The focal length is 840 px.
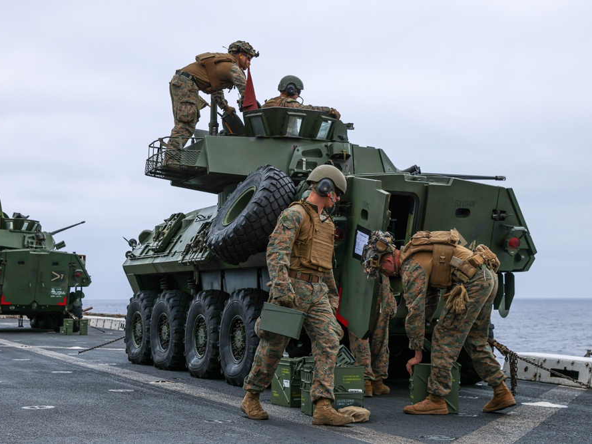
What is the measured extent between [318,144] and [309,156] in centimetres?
29

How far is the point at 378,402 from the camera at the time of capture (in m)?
8.85

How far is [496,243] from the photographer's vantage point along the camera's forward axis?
10.2 metres

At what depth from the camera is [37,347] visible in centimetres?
1689

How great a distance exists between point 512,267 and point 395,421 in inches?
141

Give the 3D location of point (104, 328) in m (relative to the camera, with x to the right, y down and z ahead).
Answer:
(-6.46, 3.60, 28.44)

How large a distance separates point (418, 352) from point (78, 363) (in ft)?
23.3

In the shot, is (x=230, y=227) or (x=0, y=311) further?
(x=0, y=311)

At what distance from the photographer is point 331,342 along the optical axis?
23.3ft

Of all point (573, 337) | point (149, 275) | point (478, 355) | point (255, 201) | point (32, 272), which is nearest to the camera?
point (478, 355)

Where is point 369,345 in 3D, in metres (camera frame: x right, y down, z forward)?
(0.82, 1.38, 9.47)

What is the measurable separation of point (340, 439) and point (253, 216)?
3.70 meters

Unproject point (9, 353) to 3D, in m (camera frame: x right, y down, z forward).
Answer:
(-5.20, 2.38, 15.24)

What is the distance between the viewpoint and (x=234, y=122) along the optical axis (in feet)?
43.3

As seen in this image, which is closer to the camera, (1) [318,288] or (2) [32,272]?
(1) [318,288]

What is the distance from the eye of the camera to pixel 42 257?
77.5 ft

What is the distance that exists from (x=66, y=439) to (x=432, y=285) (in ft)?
11.7

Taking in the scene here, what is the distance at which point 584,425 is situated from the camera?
727 centimetres

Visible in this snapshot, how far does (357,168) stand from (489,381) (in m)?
4.34

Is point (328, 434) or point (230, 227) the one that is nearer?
point (328, 434)

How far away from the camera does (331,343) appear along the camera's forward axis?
279 inches

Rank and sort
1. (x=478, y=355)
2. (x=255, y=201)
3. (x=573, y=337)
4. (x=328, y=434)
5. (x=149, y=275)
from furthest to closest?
(x=573, y=337), (x=149, y=275), (x=255, y=201), (x=478, y=355), (x=328, y=434)

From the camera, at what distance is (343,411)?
7.33 m
